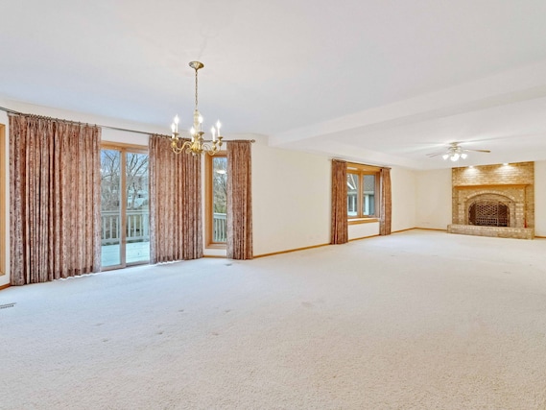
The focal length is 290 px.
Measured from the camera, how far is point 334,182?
745cm

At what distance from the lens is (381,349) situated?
2341 mm

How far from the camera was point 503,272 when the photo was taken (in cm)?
467

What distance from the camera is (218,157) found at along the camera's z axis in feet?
20.0

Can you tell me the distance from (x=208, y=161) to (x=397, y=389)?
201 inches

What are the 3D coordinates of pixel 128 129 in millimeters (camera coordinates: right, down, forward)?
(-2446, -1280, 4963)

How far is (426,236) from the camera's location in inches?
349

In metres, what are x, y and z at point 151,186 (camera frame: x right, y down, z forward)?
(-2.13, -0.32, 5.13)

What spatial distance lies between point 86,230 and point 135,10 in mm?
3562

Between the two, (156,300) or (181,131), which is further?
(181,131)

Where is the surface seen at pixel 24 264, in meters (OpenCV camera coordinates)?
(-3.40, 0.81, 4.04)

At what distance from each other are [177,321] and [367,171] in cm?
752

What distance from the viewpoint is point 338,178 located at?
296 inches

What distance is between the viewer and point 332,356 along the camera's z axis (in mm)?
2235

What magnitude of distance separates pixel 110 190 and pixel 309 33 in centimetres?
432

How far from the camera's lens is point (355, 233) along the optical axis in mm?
8418

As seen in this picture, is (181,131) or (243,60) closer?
(243,60)

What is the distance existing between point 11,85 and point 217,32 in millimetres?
2811

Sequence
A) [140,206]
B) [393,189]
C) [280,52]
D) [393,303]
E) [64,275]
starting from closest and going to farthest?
[280,52] → [393,303] → [64,275] → [140,206] → [393,189]

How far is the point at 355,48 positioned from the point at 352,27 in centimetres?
34

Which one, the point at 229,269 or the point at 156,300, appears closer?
the point at 156,300

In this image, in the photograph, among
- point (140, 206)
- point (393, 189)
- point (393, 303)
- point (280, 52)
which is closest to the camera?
point (280, 52)

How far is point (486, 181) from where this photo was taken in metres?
9.47
